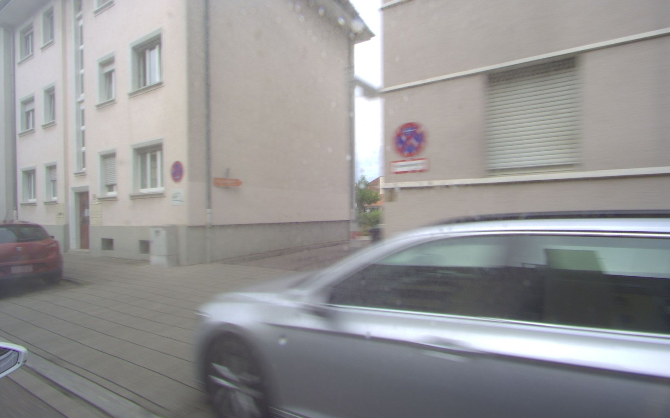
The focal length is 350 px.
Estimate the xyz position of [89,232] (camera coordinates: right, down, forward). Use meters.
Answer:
(-8.88, 0.84, 12.51)

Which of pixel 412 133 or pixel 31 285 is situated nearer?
pixel 412 133

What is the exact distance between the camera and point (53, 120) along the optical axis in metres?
14.7

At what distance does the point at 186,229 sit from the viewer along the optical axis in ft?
31.0

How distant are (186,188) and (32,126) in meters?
12.4

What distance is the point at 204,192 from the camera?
9.85 m

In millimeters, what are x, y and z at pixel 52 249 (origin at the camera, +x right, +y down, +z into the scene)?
(-5985, 824, 7319)

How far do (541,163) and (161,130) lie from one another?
967 cm

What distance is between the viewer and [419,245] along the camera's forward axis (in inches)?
74.4

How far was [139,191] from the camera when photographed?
1112 cm

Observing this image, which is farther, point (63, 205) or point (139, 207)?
point (63, 205)

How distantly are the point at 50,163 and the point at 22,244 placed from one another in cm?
971

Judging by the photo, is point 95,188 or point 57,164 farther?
point 57,164

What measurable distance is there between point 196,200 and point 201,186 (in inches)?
16.7

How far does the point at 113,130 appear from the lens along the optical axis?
11.6 meters

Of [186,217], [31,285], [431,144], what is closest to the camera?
[431,144]

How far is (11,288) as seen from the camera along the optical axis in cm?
718

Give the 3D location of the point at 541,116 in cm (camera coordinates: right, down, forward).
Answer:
(295, -127, 500)

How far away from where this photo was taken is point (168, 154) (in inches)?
392

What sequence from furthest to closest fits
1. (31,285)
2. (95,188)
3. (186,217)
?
(95,188) > (186,217) > (31,285)

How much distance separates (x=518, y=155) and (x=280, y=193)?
885 cm

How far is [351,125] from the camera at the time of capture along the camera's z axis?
4503 mm

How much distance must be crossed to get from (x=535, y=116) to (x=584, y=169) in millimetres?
967
